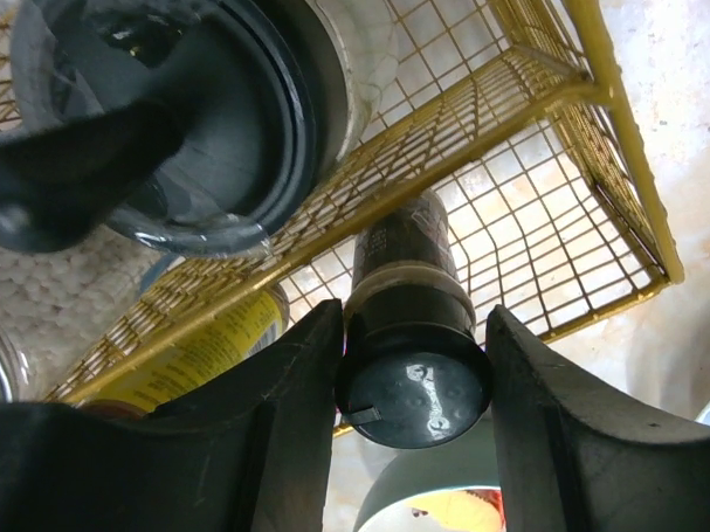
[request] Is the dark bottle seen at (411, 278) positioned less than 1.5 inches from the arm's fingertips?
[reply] Yes.
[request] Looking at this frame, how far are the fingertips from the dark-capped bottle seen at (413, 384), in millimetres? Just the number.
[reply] 31
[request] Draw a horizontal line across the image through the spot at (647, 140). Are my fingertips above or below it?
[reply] Below.
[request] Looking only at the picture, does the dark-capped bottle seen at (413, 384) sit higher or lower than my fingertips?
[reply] Lower.
